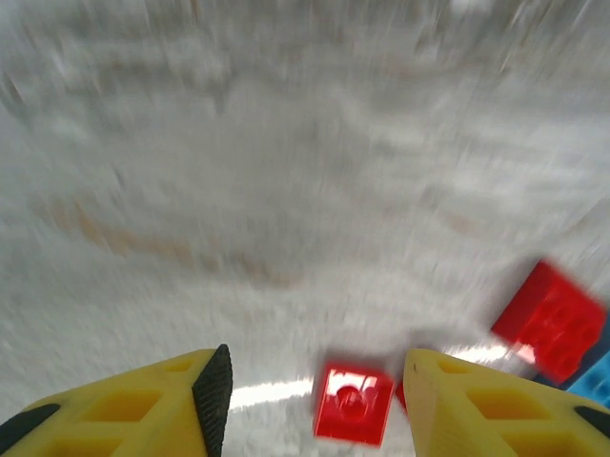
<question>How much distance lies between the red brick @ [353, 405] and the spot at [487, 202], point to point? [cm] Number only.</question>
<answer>11.7</answer>
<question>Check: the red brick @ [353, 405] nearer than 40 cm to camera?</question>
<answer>Yes.</answer>
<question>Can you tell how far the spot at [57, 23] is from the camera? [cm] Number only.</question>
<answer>16.7</answer>
